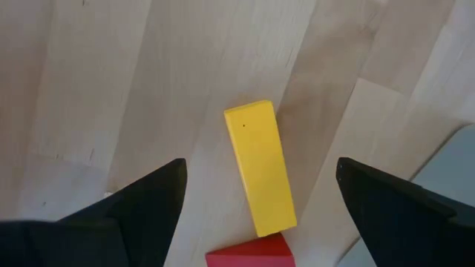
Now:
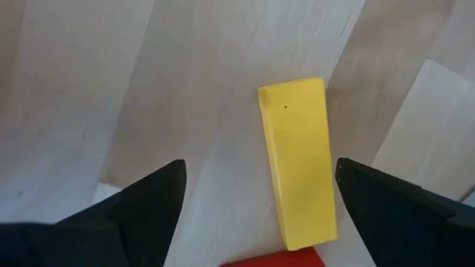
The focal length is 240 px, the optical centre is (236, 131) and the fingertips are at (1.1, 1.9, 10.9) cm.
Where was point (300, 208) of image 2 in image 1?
[264, 202]
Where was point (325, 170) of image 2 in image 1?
[281, 172]
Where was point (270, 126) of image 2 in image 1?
[234, 140]
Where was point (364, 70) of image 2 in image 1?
[309, 89]
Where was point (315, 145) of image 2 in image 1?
[271, 153]
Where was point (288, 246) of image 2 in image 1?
[257, 233]
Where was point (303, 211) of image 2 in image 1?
[266, 204]
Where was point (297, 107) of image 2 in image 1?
[252, 125]
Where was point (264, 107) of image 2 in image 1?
[228, 125]
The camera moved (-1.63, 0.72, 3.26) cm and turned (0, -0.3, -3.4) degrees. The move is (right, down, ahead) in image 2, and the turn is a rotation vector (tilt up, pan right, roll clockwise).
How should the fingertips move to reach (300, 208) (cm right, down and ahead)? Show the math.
In image 1: (264, 202)
Lens distortion: small
With the camera's turn undone = (264, 202) rotated by (0, 0.3, 3.4) degrees = (261, 204)
Parallax in x = 261 − 300 = -39 px
Pixels from centre = 261 − 236 = 25 px
Depth = (focal length × move right − pixels from centre × move ahead) ÷ parallax = (240 × (-1.63) − 25 × 3.26) ÷ (-39) = (-391.2 − 81.5) ÷ (-39) = -472.7 ÷ (-39) = 12.1 cm
Right of the camera = (x − centre x) × depth ÷ focal length = (300 − 236) × 12.1 ÷ 240 = 3.2 cm
Down from the camera = (y − centre y) × depth ÷ focal length = (208 − 131) × 12.1 ÷ 240 = 3.9 cm
Offset = (right, down, depth) − fingertips = (3.2, 3.9, 12.1) − (1.1, 1.9, 10.9) = (2.1, 2.0, 1.2) cm
Would closing now pinch that exact spot? no
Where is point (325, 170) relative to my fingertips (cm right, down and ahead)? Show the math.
In image 1: (281, 172)
Lens distortion: small
With the camera's turn undone = (281, 172) rotated by (0, 0.3, 3.4) degrees = (280, 175)
Parallax in x = 280 − 325 = -45 px
Pixels from centre = 280 − 236 = 44 px
Depth = (focal length × move right − pixels from centre × move ahead) ÷ parallax = (240 × (-1.63) − 44 × 3.26) ÷ (-45) = (-391.2 − 143.44) ÷ (-45) = -534.64 ÷ (-45) = 11.9 cm
Right of the camera = (x − centre x) × depth ÷ focal length = (325 − 236) × 11.9 ÷ 240 = 4.4 cm
Down from the camera = (y − centre y) × depth ÷ focal length = (170 − 131) × 11.9 ÷ 240 = 1.9 cm
Offset = (right, down, depth) − fingertips = (4.4, 1.9, 11.9) − (1.1, 1.9, 10.9) = (3.3, 0.0, 1.0) cm
Would closing now pinch that exact spot? maybe
